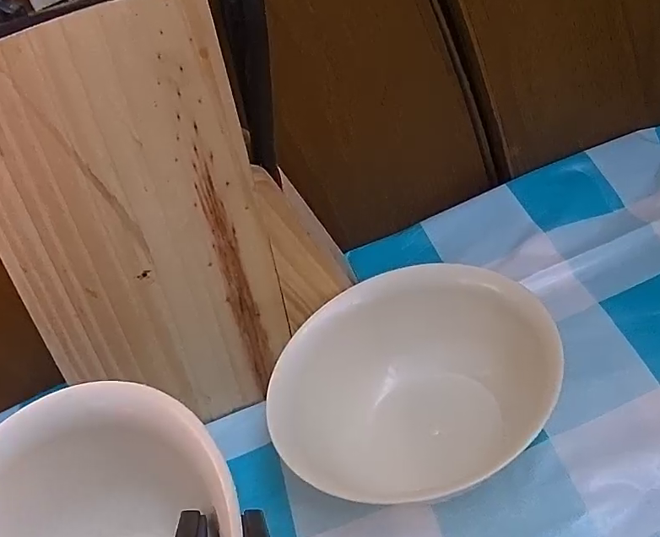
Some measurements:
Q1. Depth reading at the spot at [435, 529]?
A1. Roughly 22.4 cm from the viewpoint.

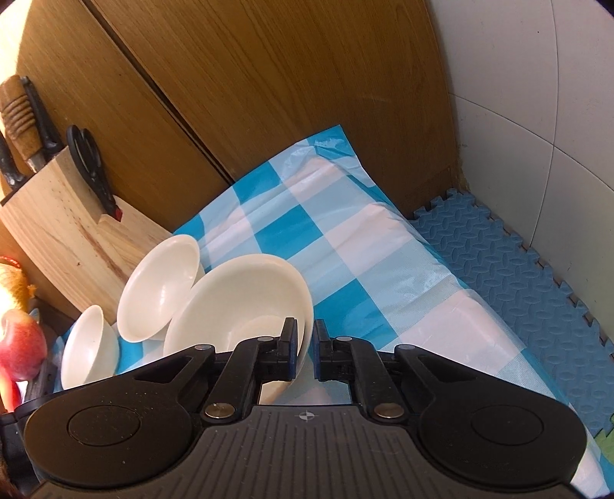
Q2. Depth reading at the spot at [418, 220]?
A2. Roughly 54.2 cm from the viewpoint.

